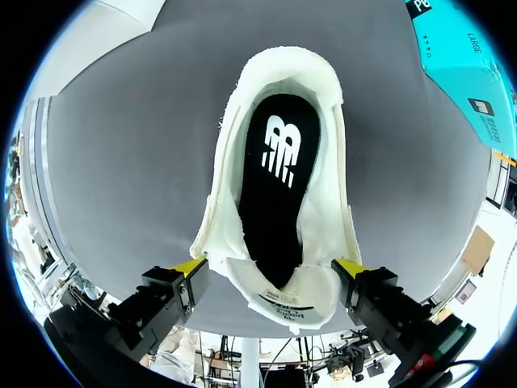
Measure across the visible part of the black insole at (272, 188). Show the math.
Physical size: about 5.6 cm
Edge pixels: (242, 184), (305, 194)
Size in the image = sqrt((305 - 242)^2 + (194 - 184)^2) = 64 px
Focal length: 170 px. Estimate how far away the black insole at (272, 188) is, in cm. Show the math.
Depth = focal length * physical size / size in the image = 170 * 5.6 / 64 = 14.9 cm
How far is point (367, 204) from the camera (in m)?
0.204
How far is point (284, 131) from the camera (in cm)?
12.7
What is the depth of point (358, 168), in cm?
18.4
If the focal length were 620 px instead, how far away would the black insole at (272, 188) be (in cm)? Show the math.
Depth = focal length * physical size / size in the image = 620 * 5.6 / 64 = 54.2 cm
